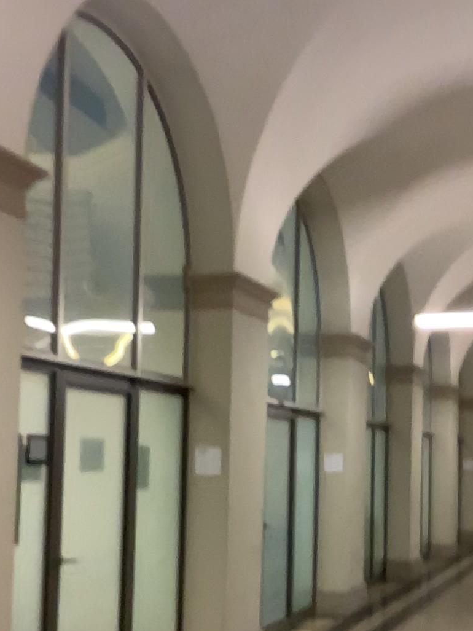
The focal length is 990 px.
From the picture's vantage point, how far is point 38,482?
16.0ft

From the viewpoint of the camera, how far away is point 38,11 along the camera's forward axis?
4826 millimetres

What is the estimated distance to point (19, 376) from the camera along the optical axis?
189 inches

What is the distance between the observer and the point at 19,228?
16.1 feet

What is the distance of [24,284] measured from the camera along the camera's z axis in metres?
4.93
